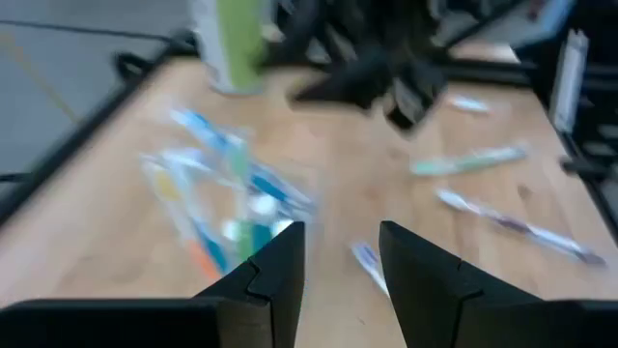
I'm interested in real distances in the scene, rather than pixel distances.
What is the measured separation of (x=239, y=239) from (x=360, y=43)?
18.7 cm

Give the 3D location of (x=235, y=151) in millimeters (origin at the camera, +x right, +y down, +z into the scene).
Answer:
(-57, -19, 234)

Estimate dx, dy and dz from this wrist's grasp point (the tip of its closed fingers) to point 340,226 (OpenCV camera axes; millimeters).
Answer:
(24, 40, 266)

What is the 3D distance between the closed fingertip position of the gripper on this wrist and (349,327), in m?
0.230

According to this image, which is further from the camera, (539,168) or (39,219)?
(539,168)

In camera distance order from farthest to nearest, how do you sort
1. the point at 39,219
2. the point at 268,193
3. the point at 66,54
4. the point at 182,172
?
the point at 66,54
the point at 39,219
the point at 268,193
the point at 182,172

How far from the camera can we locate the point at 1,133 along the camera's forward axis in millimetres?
1757

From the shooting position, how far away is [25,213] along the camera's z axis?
38.7 cm

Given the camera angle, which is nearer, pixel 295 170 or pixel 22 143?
pixel 295 170

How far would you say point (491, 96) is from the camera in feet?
1.832

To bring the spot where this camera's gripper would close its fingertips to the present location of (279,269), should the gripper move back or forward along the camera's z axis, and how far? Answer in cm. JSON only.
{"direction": "back", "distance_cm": 4.0}

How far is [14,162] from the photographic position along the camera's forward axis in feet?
5.278

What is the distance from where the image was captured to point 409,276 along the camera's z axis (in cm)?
8.0

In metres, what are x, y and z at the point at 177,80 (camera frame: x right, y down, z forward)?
(-0.255, -0.182, 0.590)

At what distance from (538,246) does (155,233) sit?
44.7cm

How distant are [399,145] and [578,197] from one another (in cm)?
24.0

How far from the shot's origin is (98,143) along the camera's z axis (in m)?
0.473

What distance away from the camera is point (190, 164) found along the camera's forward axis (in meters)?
0.236

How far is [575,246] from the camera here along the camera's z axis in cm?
35.0

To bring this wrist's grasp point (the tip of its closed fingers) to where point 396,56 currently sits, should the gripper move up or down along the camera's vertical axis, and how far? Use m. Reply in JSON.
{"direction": "up", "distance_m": 0.109}

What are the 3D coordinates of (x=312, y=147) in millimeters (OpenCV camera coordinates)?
(1, -44, 468)

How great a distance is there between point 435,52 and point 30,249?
65.7cm

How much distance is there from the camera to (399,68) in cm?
23.5

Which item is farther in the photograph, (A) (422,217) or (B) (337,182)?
(B) (337,182)

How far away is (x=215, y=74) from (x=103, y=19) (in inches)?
120.50

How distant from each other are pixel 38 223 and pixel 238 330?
0.466 metres

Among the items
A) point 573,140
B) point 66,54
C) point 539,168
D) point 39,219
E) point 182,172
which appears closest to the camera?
point 182,172
